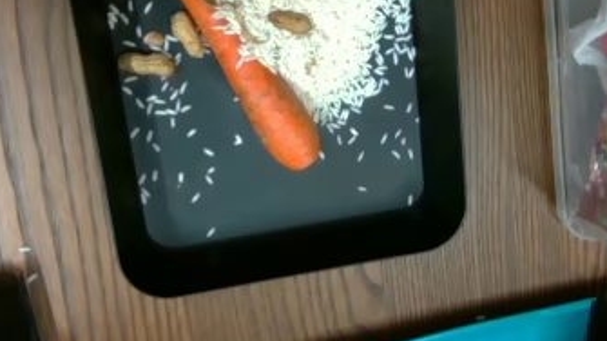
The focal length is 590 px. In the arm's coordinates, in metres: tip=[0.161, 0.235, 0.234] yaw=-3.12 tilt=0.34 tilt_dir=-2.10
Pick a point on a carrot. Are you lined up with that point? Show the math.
Carrot: at (281, 122)
Going straight down, the gripper lands at: (231, 94)
Offset right in the picture ≈ 0.025 m
Offset up in the picture ≈ -0.013 m
Picture right, in the arm's axes = (cos(yaw), sin(yaw)) = (cos(-3.12), sin(-3.12)) = (-1.000, -0.022)
Picture up, in the arm's axes = (-sin(yaw), cos(yaw)) = (0.022, -1.000)
Move = offset right × picture right + offset up × picture up = 0.025 × (-1.000, -0.022) + (-0.013) × (0.022, -1.000) = (-0.025, 0.012) m
Target = tip + move = (0.161, 0.235) + (-0.025, 0.012) = (0.136, 0.247) m
Length of the move = √((-0.025)² + 0.012²) = 0.028 m
Lined up (within 0.02 m)? 0.028 ≥ 0.02, so no
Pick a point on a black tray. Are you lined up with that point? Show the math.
Black tray: at (278, 222)
Going straight down, the gripper lands at: (231, 94)
Offset right in the picture ≈ 0.025 m
Offset up in the picture ≈ -0.077 m
Picture right, in the arm's axes = (cos(yaw), sin(yaw)) = (cos(-3.12), sin(-3.12)) = (-1.000, -0.022)
Picture up, in the arm's axes = (-sin(yaw), cos(yaw)) = (0.022, -1.000)
Move = offset right × picture right + offset up × picture up = 0.025 × (-1.000, -0.022) + (-0.077) × (0.022, -1.000) = (-0.027, 0.076) m
Target = tip + move = (0.161, 0.235) + (-0.027, 0.076) = (0.134, 0.311) m
Length of the move = √((-0.027)² + 0.076²) = 0.081 m
Lined up (within 0.02 m)? 0.081 ≥ 0.02, so no
